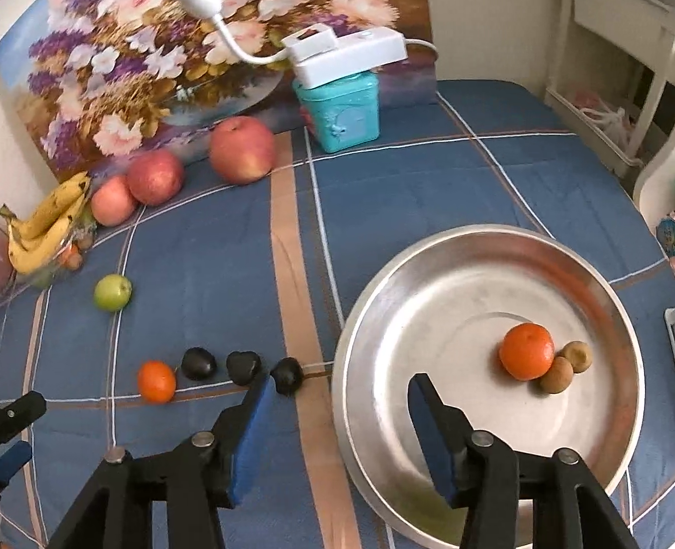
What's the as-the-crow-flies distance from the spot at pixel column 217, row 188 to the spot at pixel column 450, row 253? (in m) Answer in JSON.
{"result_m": 0.263}

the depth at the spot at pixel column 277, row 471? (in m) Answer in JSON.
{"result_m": 0.175}

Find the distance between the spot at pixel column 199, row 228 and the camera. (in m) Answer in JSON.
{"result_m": 0.297}

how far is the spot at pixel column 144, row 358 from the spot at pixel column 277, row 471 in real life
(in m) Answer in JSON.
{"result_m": 0.161}

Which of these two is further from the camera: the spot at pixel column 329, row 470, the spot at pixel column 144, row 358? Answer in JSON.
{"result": "spot at pixel column 144, row 358"}

